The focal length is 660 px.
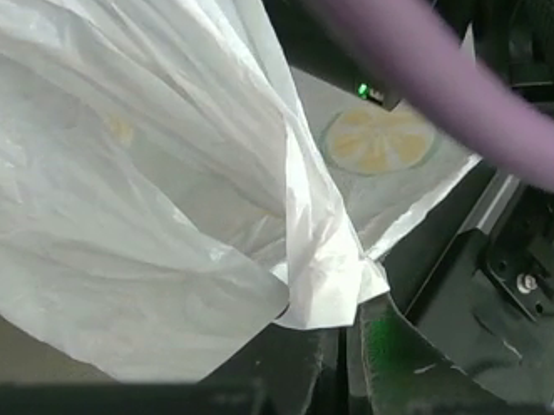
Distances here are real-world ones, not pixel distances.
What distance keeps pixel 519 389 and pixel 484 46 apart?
0.291 meters

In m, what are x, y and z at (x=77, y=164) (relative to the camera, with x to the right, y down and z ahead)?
(-0.050, -0.011, 0.172)

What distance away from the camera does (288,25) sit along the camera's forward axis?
0.606 feet

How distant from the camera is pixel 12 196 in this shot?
0.176 m

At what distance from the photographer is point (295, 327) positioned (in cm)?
10.2

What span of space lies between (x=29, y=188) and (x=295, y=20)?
0.084 m

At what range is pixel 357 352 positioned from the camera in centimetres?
9.1

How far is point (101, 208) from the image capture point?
173 mm

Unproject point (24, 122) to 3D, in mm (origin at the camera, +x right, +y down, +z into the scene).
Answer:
(-64, -22, 172)

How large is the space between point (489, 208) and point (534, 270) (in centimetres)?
5.2

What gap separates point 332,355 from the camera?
0.297 feet

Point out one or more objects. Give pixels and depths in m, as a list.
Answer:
- bag (47, 122): 0.171 m

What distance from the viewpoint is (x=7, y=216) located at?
0.179m

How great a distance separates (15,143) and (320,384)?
0.123 meters

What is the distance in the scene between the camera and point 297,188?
11.4cm
